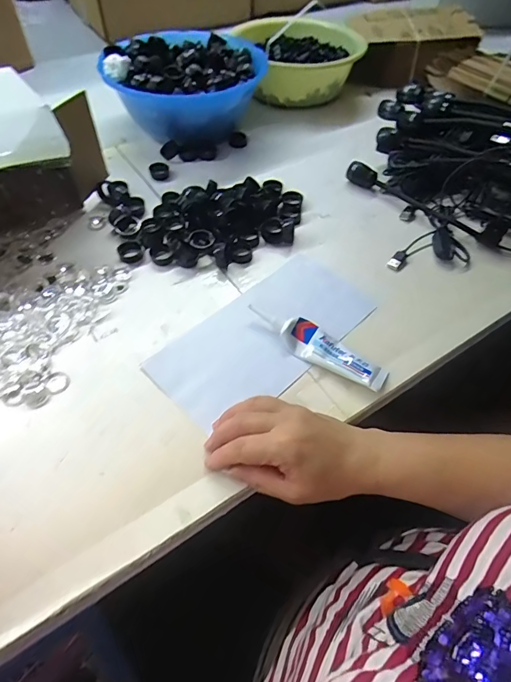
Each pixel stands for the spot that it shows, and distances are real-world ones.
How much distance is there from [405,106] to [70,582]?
737 millimetres

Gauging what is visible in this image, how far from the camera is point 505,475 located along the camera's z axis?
0.334m

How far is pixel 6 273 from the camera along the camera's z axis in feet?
1.502

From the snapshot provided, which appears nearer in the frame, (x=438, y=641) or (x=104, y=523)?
(x=438, y=641)

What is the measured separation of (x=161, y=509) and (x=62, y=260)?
313 millimetres

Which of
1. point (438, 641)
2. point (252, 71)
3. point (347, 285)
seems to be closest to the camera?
point (438, 641)

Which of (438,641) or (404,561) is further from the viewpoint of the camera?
(404,561)

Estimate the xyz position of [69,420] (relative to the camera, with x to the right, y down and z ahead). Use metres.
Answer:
(-0.166, 0.071, 0.365)

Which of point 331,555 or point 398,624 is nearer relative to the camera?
point 398,624

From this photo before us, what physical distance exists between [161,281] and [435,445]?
0.327 m

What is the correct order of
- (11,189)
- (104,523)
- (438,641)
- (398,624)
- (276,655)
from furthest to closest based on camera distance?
(11,189), (276,655), (104,523), (398,624), (438,641)

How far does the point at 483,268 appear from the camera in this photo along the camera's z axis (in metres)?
0.494

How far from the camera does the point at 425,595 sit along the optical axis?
0.271 meters

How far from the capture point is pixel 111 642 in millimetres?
466

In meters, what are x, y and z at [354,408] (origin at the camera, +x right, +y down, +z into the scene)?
(0.092, 0.063, 0.377)

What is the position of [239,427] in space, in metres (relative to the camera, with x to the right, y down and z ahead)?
(-0.013, 0.069, 0.327)

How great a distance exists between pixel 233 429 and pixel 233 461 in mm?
25

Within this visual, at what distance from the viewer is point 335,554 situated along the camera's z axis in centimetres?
55.8

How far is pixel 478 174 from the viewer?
538mm

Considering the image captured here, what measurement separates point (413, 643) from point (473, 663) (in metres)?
0.036

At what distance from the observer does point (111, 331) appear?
42.2 centimetres

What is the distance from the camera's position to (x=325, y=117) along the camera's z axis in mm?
747

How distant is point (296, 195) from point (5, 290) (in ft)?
1.220
